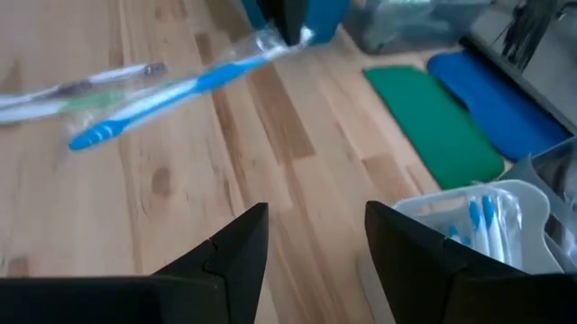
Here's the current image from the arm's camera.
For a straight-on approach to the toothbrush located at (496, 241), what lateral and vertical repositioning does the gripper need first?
122 mm right / 60 mm down
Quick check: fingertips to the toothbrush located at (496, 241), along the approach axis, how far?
approx. 63 mm
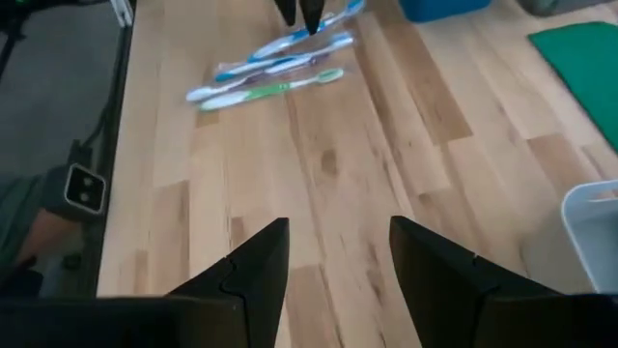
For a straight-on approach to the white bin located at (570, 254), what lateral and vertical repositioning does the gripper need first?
149 mm right / 60 mm down
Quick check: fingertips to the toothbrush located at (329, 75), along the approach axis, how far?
approx. 310 mm
